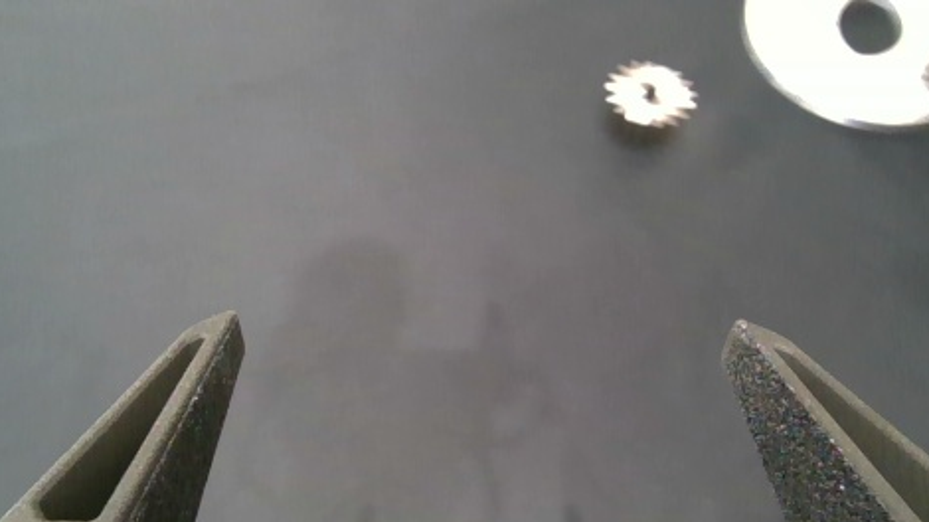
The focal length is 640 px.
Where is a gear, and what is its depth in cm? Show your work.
Pixel: (649, 89)
Edges: (607, 94), (694, 94)
Apparent size = 694 - 607 = 87 px
Physical size ≈ 5.0 cm
Depth = focal length * physical size / apparent size = 640 * 5.0 / 87 = 36.8 cm
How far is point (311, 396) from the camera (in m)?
0.357
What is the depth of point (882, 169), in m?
0.380
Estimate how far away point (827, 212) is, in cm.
37.5
